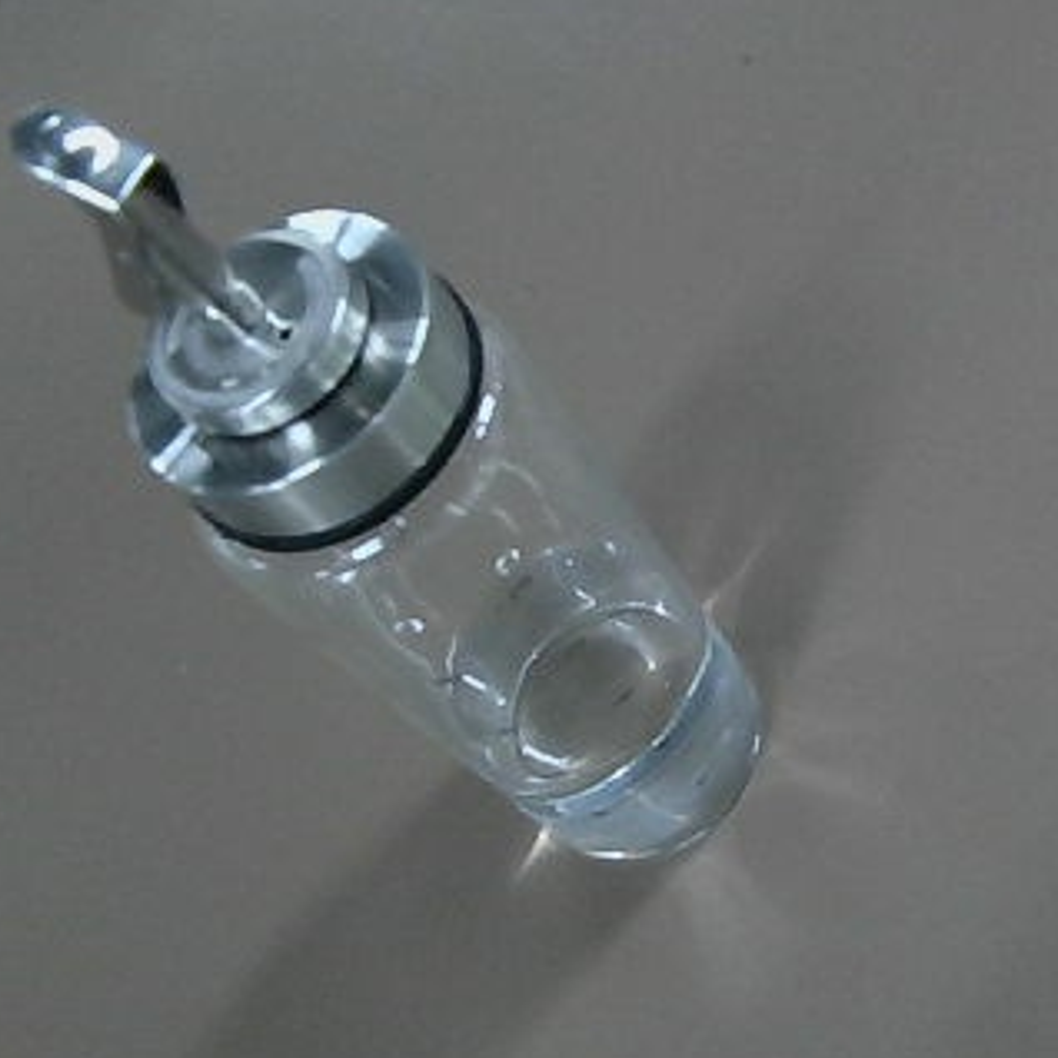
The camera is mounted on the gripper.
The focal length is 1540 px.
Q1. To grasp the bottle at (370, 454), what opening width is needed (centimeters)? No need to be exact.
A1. approximately 6 centimeters

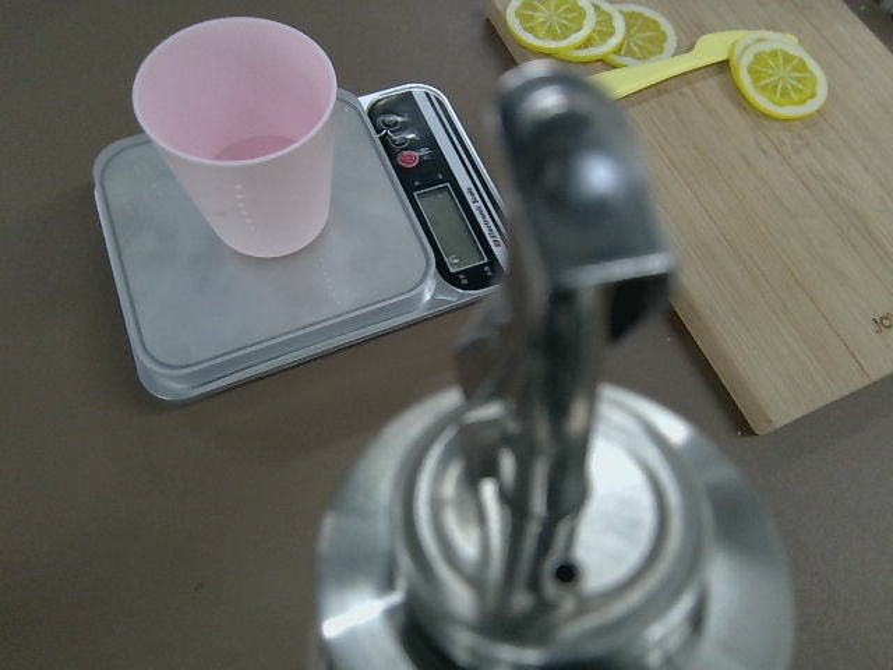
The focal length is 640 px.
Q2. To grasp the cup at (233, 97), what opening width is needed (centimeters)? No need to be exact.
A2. approximately 7 centimeters

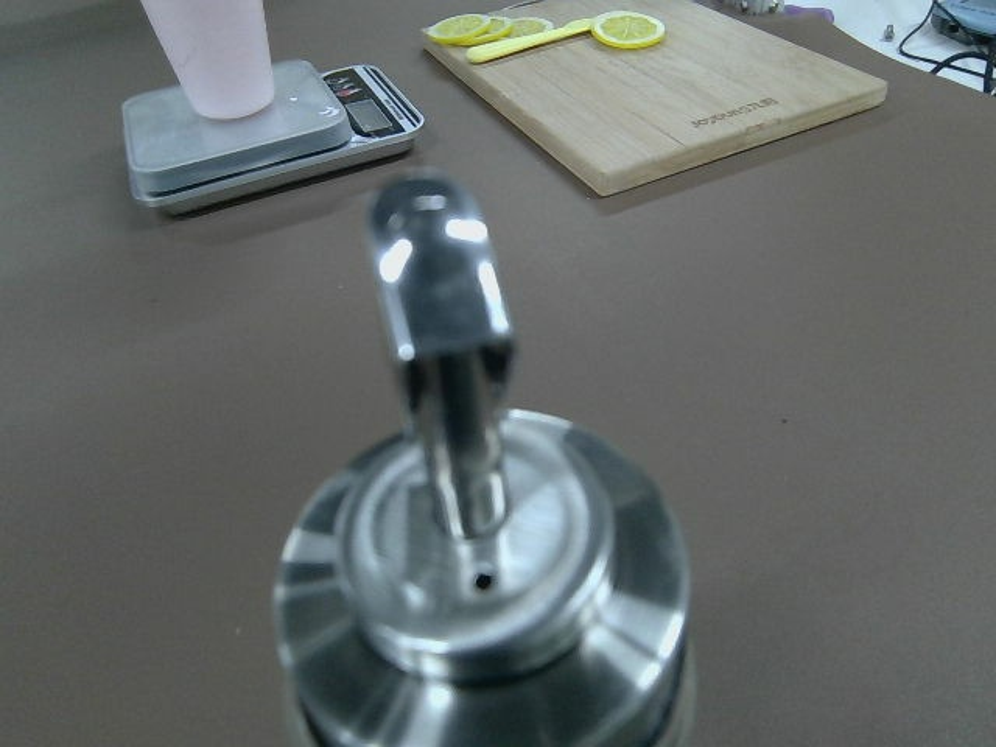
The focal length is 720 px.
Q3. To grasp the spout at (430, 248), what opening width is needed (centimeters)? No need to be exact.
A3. approximately 2 centimeters

